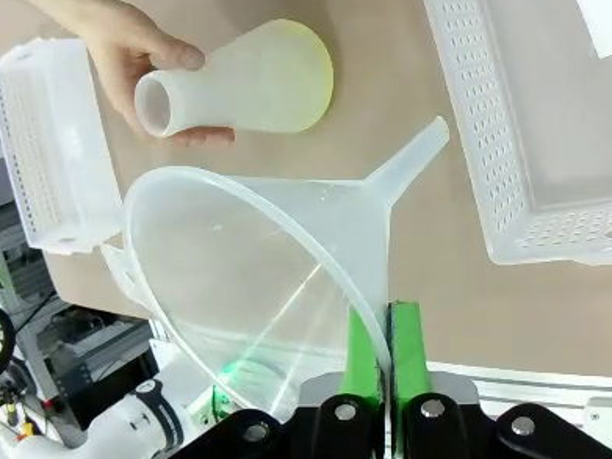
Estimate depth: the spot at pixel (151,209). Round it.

Around 17 centimeters.

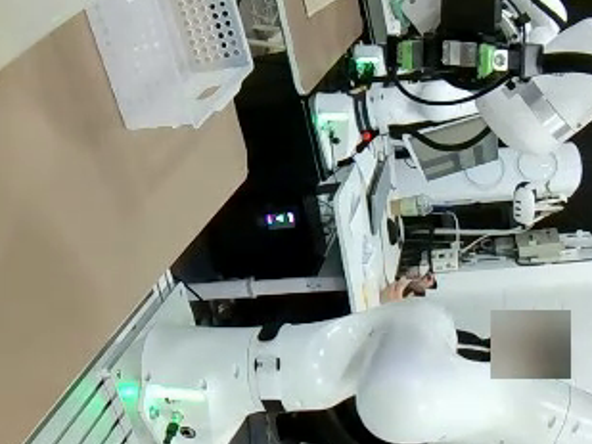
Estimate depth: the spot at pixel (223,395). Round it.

Around 83 centimeters.

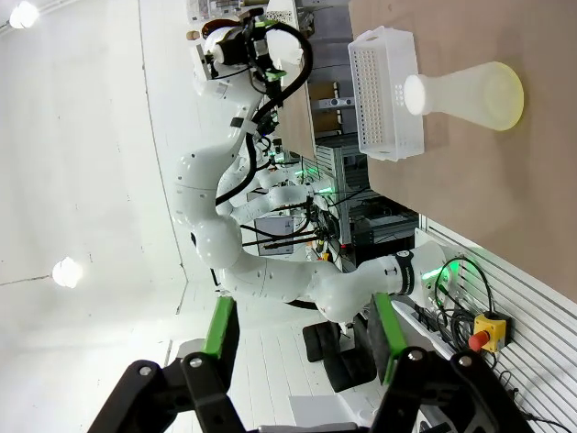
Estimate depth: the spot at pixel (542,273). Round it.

Around 38 centimeters.

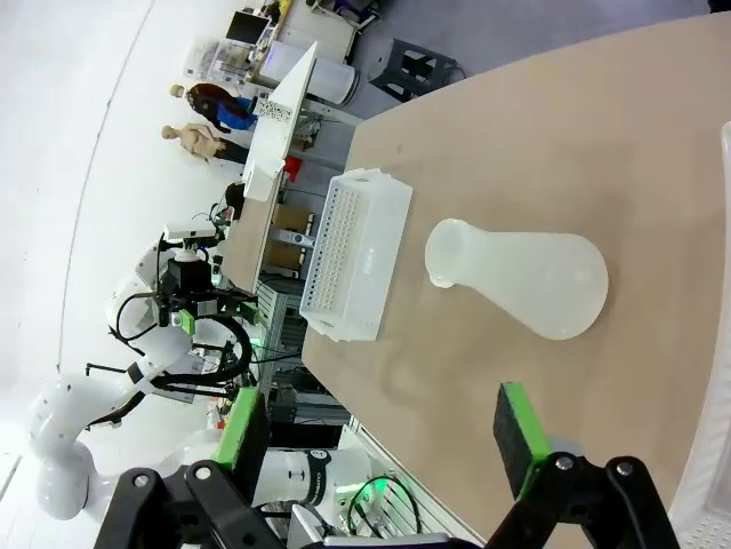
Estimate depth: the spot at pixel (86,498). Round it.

Around 57 centimeters.

